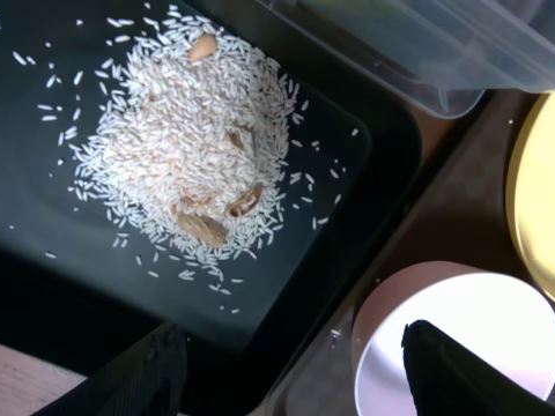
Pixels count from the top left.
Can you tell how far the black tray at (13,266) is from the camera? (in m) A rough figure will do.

Estimated at 0.20 metres.

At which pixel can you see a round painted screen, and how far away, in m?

I don't see any round painted screen in this image.

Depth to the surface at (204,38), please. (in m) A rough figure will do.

0.19 metres, roughly.

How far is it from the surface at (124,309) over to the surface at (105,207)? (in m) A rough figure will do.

Straight line: 0.06 metres.

